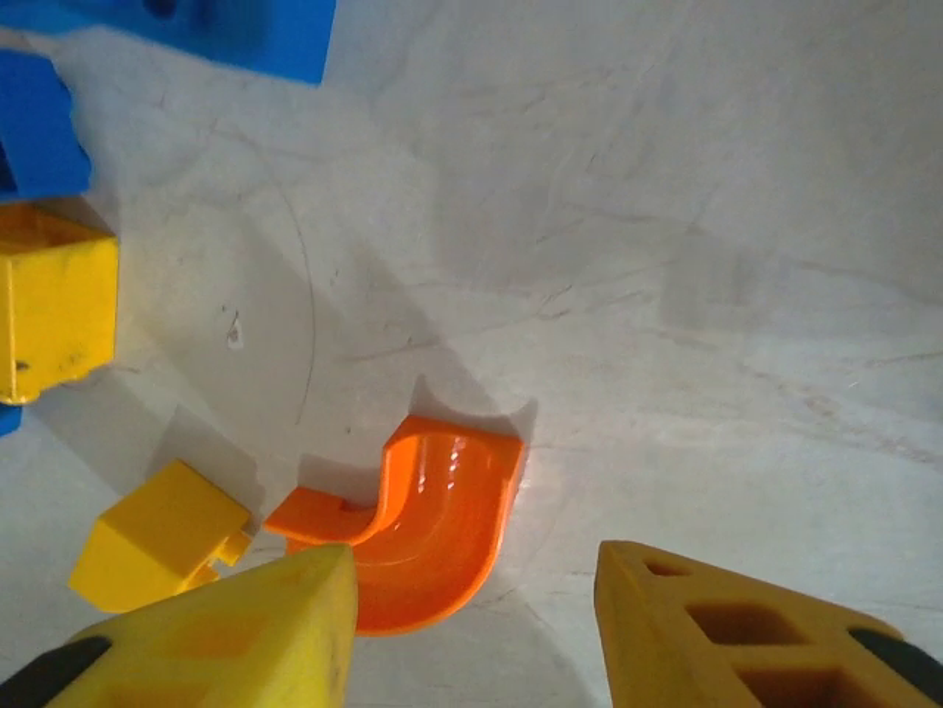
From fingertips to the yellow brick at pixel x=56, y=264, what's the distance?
About 0.126 m.
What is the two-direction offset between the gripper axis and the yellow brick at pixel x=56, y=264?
0.102 m to the left, then 0.030 m up.
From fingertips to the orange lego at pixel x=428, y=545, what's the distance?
About 0.064 m.
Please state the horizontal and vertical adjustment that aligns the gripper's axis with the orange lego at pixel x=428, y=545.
0.011 m to the left, then 0.041 m down.
